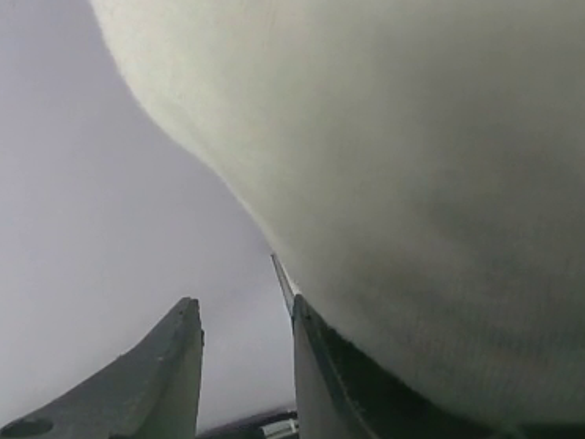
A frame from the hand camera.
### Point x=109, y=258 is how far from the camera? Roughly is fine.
31 in or so.

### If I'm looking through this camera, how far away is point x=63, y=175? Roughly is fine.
Approximately 29 in.

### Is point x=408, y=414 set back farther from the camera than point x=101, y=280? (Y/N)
N

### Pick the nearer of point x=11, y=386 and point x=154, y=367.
That's point x=154, y=367.

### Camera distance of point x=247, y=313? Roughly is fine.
Looks like 35 in.

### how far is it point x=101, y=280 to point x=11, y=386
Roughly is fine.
approx 8 in

